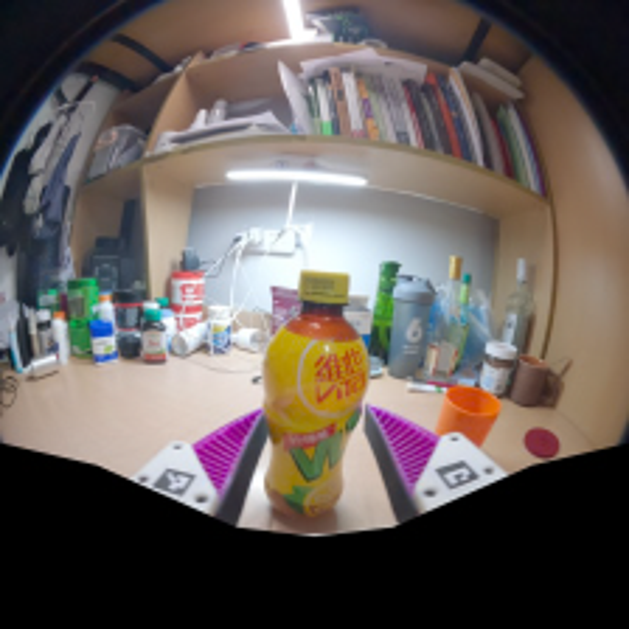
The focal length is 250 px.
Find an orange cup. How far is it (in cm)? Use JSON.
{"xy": [467, 416], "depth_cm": 19.3}
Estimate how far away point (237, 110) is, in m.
0.66
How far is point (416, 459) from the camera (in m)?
0.09
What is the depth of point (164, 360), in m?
0.44
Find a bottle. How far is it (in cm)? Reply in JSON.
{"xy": [315, 377], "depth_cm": 12.3}
